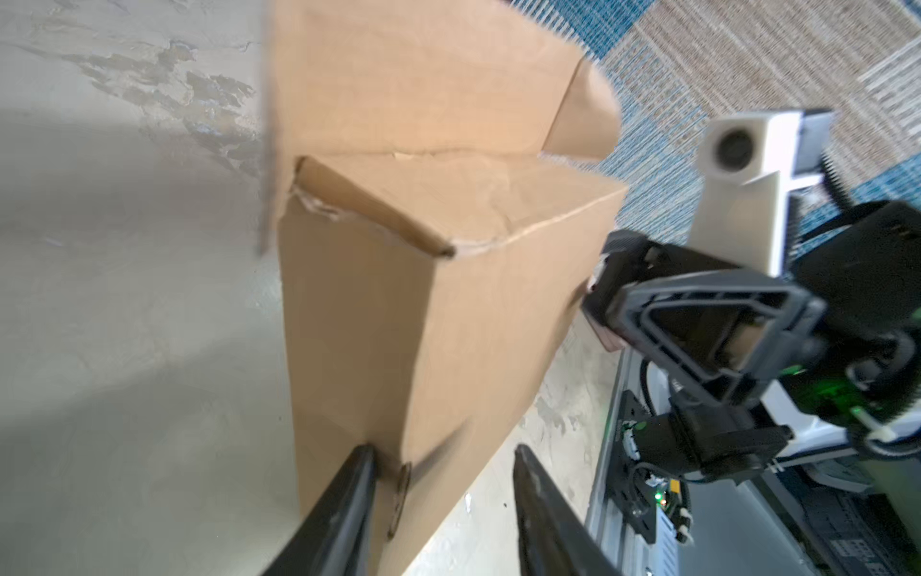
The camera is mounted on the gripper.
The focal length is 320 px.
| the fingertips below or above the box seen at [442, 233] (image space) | below |
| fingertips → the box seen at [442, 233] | 0.068 m |
